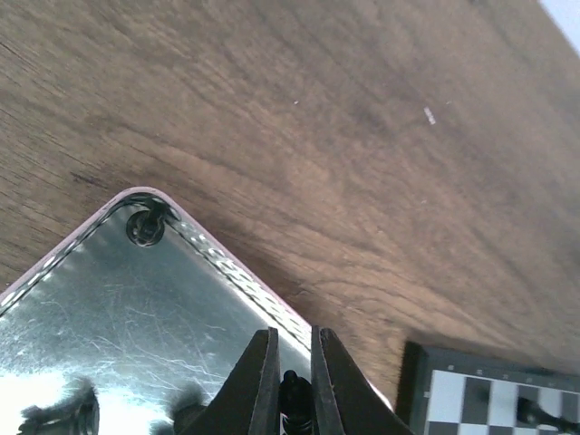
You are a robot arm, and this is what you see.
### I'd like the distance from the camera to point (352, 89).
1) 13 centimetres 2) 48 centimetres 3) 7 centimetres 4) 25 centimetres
4

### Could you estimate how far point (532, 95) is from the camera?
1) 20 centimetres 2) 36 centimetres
2

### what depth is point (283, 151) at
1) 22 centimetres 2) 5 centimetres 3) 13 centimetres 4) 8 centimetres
1

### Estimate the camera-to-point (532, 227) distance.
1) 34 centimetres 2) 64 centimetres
1

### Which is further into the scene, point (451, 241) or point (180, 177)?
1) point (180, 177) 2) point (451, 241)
2

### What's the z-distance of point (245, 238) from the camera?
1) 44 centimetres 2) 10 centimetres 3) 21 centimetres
3

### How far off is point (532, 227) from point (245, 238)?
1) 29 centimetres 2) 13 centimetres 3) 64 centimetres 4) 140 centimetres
1

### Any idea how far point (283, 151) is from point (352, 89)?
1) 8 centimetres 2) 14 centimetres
1

